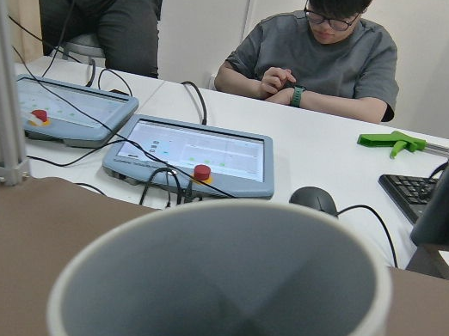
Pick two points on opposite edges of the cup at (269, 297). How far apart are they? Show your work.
Real span ≈ 8.8 cm
Endpoints: (50, 297), (390, 297)
Apparent span = 390 - 50 = 340 px
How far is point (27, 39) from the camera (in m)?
1.060
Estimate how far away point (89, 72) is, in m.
1.080
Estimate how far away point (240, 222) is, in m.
0.139
